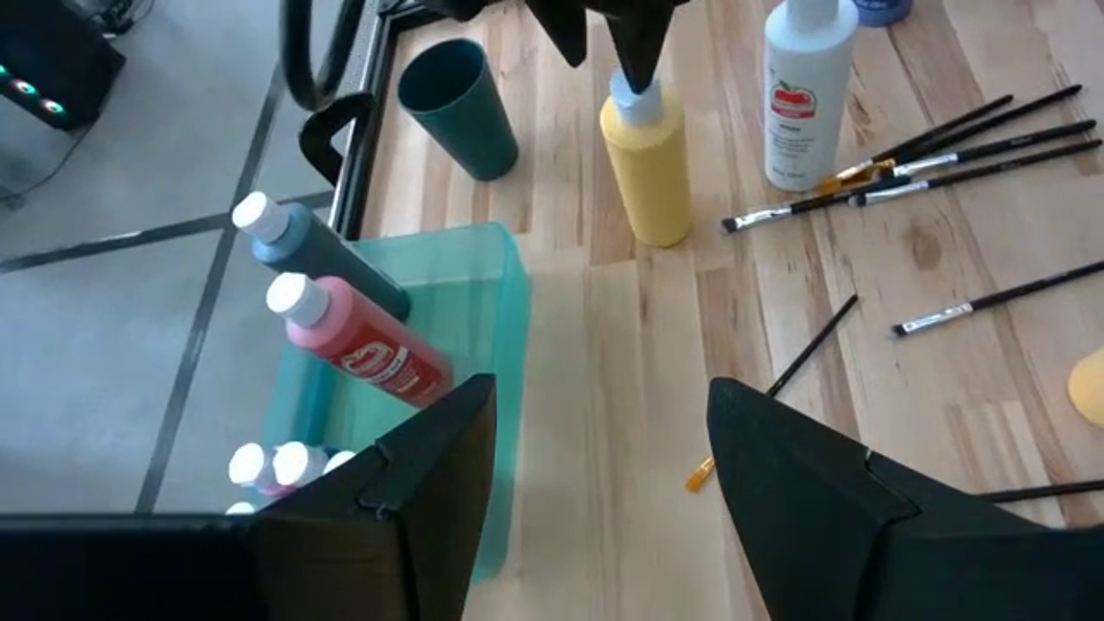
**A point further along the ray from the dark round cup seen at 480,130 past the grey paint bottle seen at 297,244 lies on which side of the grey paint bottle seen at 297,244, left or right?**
left

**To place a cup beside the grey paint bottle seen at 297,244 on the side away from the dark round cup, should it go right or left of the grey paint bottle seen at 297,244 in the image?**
left

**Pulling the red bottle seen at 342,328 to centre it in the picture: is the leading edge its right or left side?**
right

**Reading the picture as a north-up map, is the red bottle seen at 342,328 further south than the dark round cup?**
yes

